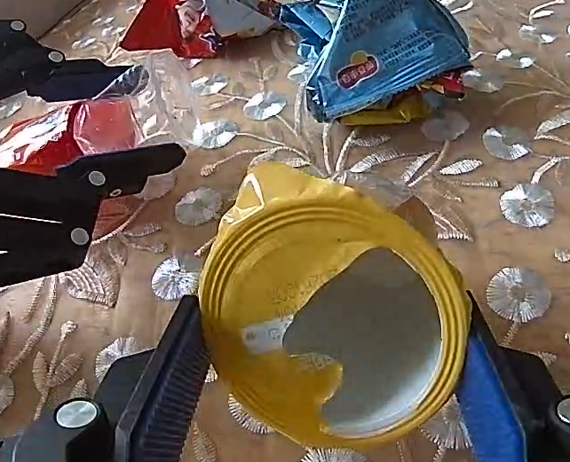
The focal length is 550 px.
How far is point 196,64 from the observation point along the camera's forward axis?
1.178ft

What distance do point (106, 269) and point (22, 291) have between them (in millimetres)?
46

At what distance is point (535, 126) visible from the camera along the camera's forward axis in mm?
246

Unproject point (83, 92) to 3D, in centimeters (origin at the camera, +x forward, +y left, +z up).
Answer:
(23.6, 9.5, 6.2)

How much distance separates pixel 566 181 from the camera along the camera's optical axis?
21.7cm

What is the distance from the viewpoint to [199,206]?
25.7 centimetres

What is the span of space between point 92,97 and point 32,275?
100 millimetres

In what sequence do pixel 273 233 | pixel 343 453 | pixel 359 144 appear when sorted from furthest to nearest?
pixel 359 144 → pixel 343 453 → pixel 273 233

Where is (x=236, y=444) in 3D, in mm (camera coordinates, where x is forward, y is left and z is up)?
(170, 17, -71)

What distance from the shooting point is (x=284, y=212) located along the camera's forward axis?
104mm

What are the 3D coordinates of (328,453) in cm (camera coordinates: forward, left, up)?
(16.1, -1.2, -7.0)

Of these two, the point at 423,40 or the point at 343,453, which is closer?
the point at 343,453

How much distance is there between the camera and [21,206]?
0.606 ft

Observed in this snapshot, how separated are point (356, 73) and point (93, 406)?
0.201m

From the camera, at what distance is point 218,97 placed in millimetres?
322

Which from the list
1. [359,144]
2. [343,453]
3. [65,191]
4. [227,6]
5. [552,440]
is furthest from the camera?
[227,6]

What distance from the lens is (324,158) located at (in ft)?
0.862

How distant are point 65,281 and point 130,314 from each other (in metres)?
0.044

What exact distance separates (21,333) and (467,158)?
21.9cm

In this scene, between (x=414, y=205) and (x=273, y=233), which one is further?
(x=414, y=205)

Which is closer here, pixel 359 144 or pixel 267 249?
pixel 267 249

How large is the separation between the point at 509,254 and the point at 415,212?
44 millimetres

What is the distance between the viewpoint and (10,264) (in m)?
0.172
